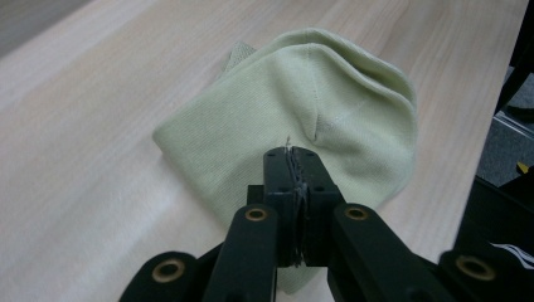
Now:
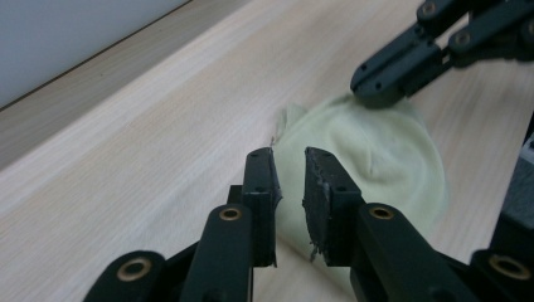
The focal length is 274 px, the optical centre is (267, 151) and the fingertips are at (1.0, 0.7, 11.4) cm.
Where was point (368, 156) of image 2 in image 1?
[313, 118]
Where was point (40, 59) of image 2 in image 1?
out of view
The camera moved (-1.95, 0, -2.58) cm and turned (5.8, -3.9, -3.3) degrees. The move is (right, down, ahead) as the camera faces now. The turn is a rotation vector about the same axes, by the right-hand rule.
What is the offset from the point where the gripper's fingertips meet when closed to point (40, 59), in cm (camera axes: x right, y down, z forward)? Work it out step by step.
Same point in image 1: out of view, so can't triangulate
Estimated depth: about 14.1 cm
Right of the camera = (x - centre x) * depth / focal length = (40 - 267) * 14.1 / 274 = -11.7 cm
Down from the camera = (y - centre y) * depth / focal length = (59 - 151) * 14.1 / 274 = -4.7 cm
Offset = (right, down, depth) - fingertips = (-11.7, -4.7, 14.1) - (1.0, 0.7, 11.4) = (-12.7, -5.4, 2.7) cm
Between the fingers? no
